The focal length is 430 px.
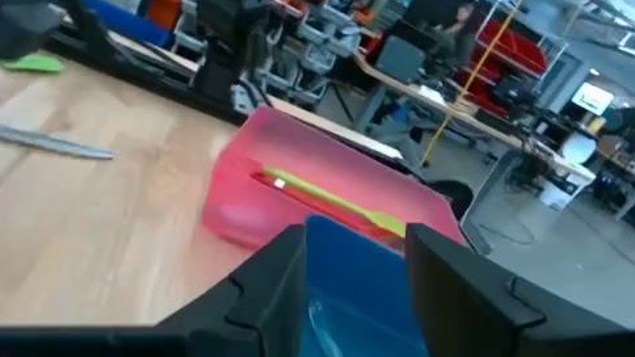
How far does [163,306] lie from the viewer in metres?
0.279

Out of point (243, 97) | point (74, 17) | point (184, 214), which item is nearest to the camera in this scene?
point (184, 214)

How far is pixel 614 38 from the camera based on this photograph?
443.5 centimetres

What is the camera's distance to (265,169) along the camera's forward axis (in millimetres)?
480

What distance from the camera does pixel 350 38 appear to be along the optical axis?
2.050 meters

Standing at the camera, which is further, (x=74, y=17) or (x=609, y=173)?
(x=609, y=173)

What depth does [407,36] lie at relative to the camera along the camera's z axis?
2087mm

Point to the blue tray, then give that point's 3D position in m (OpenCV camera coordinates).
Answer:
[349, 284], at (0.027, 0.088, 0.361)

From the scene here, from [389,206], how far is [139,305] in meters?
0.334

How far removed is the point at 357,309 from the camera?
1.211ft

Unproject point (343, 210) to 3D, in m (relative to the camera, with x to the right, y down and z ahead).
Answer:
(0.029, 0.036, 0.485)

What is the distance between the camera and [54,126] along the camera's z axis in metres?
0.377

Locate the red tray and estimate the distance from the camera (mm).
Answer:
(272,197), 350 mm

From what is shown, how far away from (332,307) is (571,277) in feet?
10.861

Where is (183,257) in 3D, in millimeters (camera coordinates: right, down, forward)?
(-102, 60, 323)

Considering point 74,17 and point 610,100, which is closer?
point 74,17

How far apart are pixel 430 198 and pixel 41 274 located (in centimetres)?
40.7

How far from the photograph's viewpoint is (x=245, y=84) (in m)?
0.555

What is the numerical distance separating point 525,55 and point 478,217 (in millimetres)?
2248
